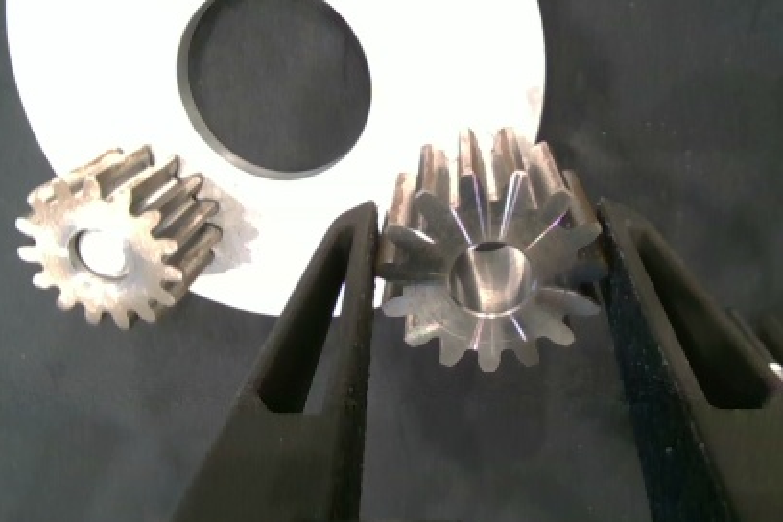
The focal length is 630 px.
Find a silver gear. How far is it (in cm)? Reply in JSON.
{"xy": [121, 231], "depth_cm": 14.7}
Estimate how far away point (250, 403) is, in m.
0.077
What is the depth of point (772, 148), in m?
0.165
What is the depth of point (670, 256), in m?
0.102
